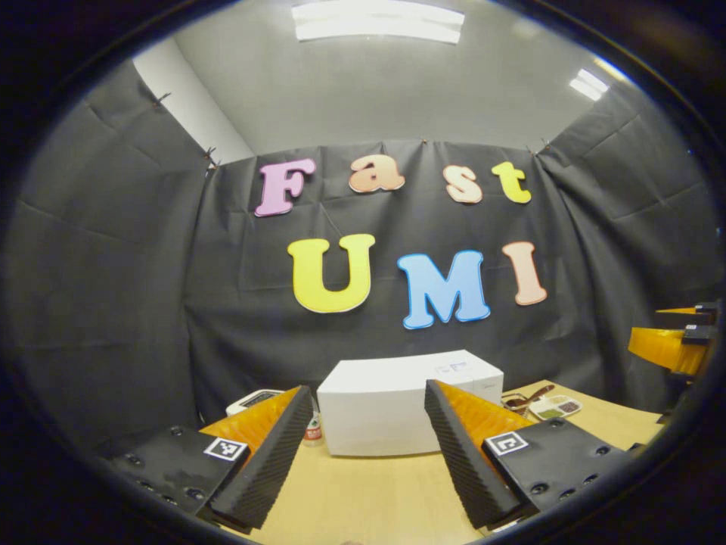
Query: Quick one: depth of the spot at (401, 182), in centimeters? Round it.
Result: Depth: 106 cm.
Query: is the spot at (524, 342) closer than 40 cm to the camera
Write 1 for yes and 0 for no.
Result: 0
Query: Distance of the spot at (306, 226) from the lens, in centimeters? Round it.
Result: Approximately 100 cm.
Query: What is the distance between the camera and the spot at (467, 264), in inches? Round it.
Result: Somewhere near 37 in.
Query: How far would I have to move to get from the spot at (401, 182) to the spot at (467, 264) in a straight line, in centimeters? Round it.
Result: The distance is about 53 cm.
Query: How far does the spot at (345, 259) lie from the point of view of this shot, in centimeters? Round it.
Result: It's about 95 cm away.
